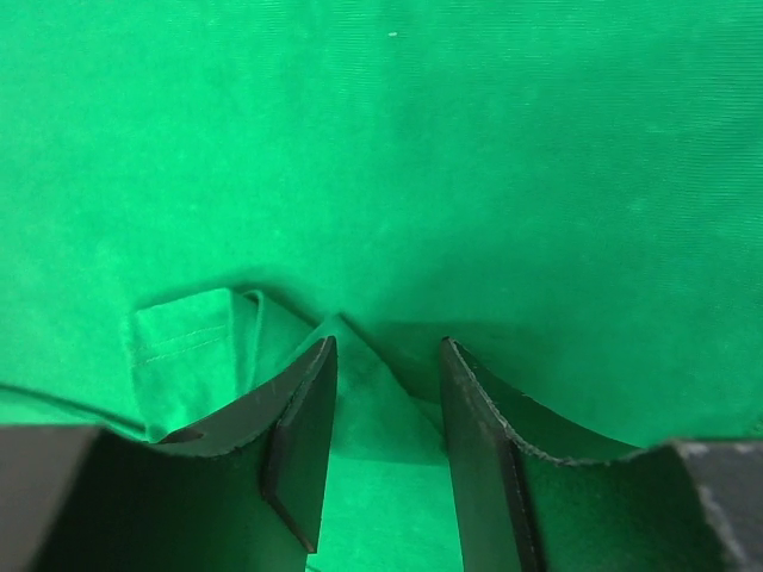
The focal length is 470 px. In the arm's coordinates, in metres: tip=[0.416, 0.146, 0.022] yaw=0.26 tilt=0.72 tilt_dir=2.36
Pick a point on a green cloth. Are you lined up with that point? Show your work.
Green cloth: at (522, 179)
Going straight down, the gripper lands at: (396, 341)
Gap right in the picture: about 0.038 m
Gap up in the picture: about 0.053 m
Picture right, in the arm's axes = (cos(yaw), sin(yaw)) = (cos(0.26), sin(0.26)) = (0.966, 0.257)
Picture up, in the arm's axes = (-sin(yaw), cos(yaw)) = (-0.257, 0.966)
Move = gap right * picture right + gap up * picture up = 0.038 * (0.966, 0.257) + 0.053 * (-0.257, 0.966) = (0.023, 0.061) m
Target = tip + move = (0.416, 0.146) + (0.023, 0.061) = (0.439, 0.207) m
Length of the move = sqrt(0.023^2 + 0.061^2) = 0.065 m
Lined up (within 0.02 m)? 0.065 >= 0.02, so no
